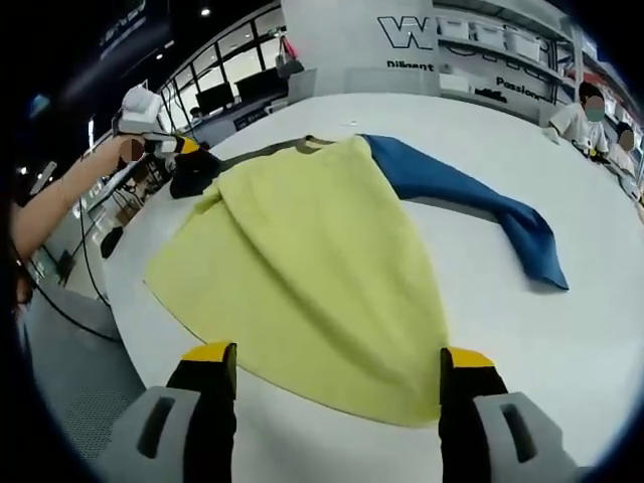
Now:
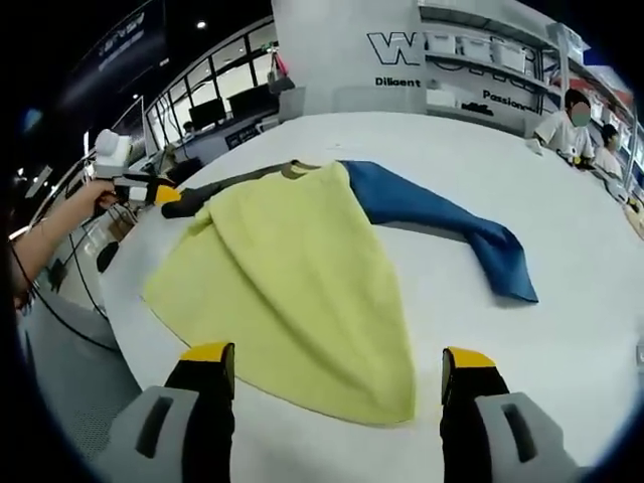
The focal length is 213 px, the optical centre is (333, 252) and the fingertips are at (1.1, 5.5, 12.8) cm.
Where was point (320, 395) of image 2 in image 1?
[343, 390]
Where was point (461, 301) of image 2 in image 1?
[495, 284]
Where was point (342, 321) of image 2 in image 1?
[370, 303]
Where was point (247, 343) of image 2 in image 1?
[259, 331]
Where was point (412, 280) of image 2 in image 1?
[444, 259]
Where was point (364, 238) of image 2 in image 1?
[392, 213]
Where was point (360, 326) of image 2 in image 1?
[390, 309]
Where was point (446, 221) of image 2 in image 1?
[476, 199]
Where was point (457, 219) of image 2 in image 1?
[487, 198]
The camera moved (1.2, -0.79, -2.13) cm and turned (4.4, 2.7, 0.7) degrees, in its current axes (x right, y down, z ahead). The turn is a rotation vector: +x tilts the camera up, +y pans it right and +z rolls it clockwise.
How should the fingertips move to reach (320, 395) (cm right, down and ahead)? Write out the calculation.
Match in image 1: (343, 390)
Lens distortion: too large to triangulate
Depth ≈ 12.1 cm
Right of the camera ≈ -0.9 cm
Down from the camera ≈ 9.8 cm
Offset = (right, down, depth) - fingertips = (-0.9, 9.8, 12.1) - (1.1, 5.5, 12.8) = (-2.0, 4.3, -0.7) cm
Is that point where the fingertips would close? no
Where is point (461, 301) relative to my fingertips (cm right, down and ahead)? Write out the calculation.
Match in image 1: (495, 284)
Lens distortion: too large to triangulate
Depth ≈ 15.7 cm
Right of the camera ≈ 11.0 cm
Down from the camera ≈ 4.3 cm
Offset = (right, down, depth) - fingertips = (11.0, 4.3, 15.7) - (1.1, 5.5, 12.8) = (9.9, -1.2, 2.9) cm
Is that point where the fingertips would close? no
